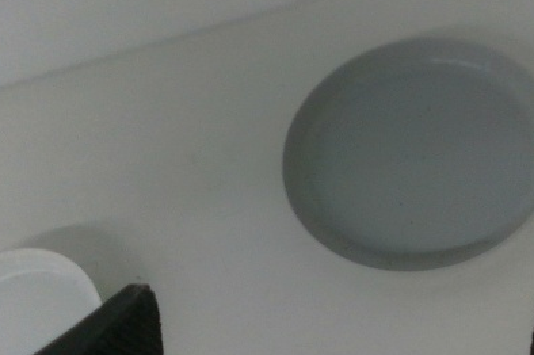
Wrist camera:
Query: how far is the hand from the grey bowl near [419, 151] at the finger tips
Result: 323 millimeters
